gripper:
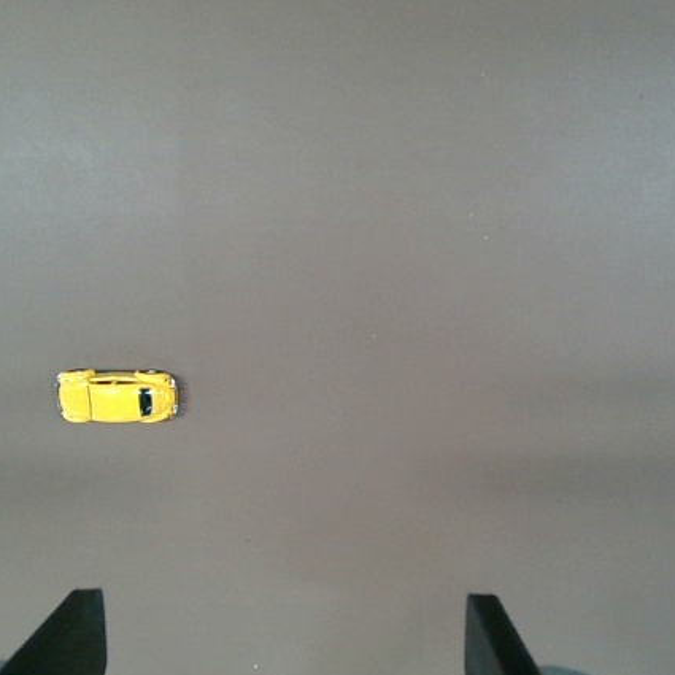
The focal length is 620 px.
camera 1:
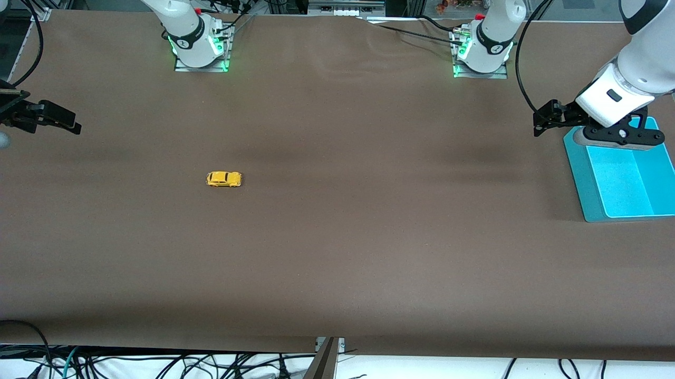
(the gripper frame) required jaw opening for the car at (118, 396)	4.5 centimeters
